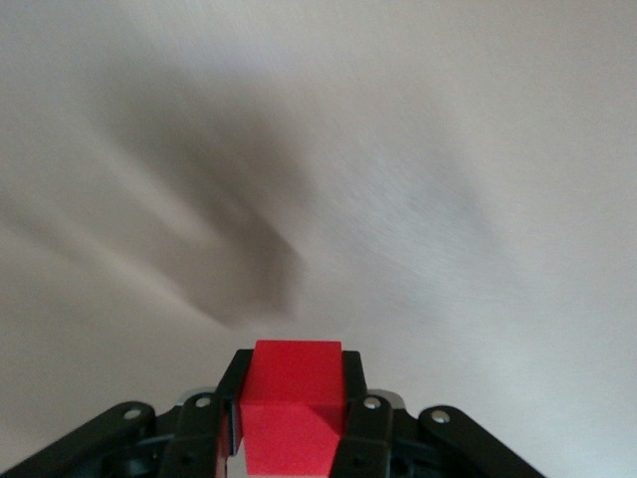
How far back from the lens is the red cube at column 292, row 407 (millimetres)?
approximately 125 mm
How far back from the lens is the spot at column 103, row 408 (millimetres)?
approximately 200 mm
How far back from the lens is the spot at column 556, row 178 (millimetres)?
approximately 174 mm
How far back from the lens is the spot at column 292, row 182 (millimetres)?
approximately 158 mm
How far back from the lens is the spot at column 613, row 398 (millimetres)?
approximately 262 mm
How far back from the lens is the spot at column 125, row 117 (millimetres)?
approximately 138 mm
